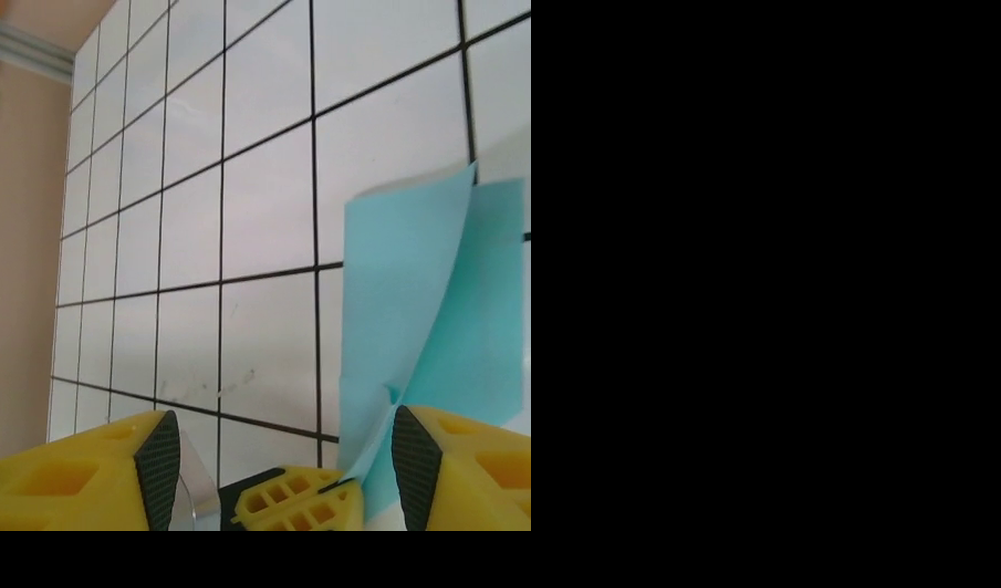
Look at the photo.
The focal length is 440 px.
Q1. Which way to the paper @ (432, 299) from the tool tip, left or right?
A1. Right.

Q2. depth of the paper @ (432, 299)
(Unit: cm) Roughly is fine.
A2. 21 cm.

